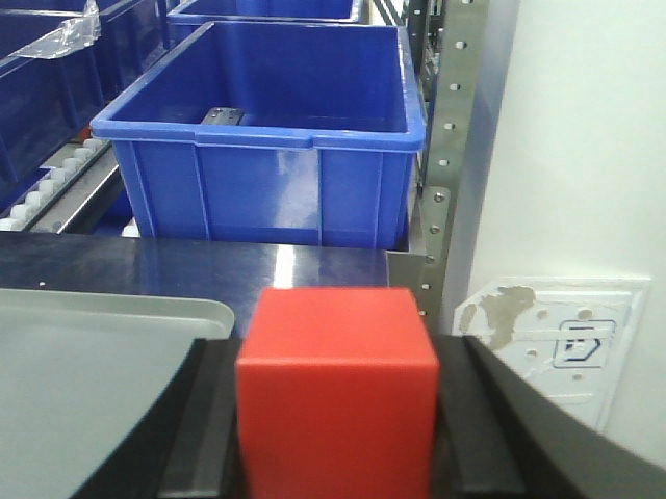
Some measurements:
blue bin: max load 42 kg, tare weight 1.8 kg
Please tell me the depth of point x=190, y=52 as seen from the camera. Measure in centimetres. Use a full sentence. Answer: Relative to the camera, point x=190, y=52 sits at a depth of 78.5 centimeters.
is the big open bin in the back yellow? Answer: No, the big open bin in the back is blue.
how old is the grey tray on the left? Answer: can't tell from the photo
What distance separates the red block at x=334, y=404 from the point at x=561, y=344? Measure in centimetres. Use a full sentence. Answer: The actual distance between the red block at x=334, y=404 and the point at x=561, y=344 is close to 91.2 centimeters.
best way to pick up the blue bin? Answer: Grip it under the rim on two opposite sides and lift it level so nothing inside slides.
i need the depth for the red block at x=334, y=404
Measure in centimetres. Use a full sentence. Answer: The red block at x=334, y=404 appears at a camera distance of 8.2 centimeters.
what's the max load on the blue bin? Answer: The blue bin's max load is 42 kg.
